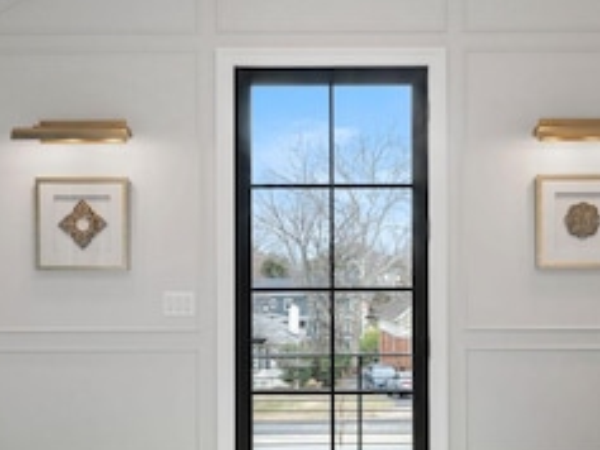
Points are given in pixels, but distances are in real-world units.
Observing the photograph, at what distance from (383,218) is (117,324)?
4.62 ft

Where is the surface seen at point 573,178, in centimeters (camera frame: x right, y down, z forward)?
(132, -22, 396)

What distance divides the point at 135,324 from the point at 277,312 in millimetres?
695

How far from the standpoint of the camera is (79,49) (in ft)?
13.6

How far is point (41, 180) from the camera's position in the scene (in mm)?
4076

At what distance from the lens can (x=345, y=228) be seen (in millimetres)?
4126

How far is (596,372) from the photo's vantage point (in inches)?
155

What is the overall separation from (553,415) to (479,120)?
1.49 metres

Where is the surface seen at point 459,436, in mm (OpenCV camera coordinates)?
(785, 1039, 3959)

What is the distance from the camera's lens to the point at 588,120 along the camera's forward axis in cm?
397

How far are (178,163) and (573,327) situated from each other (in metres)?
2.08

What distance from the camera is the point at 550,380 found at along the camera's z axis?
3950 mm

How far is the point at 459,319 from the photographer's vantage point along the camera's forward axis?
3.98 metres

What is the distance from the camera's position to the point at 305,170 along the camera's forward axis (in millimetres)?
4158

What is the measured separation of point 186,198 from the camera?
13.3ft

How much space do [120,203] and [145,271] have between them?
0.35m

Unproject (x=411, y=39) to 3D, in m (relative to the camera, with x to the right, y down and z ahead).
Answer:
(0.55, -0.90, 4.09)

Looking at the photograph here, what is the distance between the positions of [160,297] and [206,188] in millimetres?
575
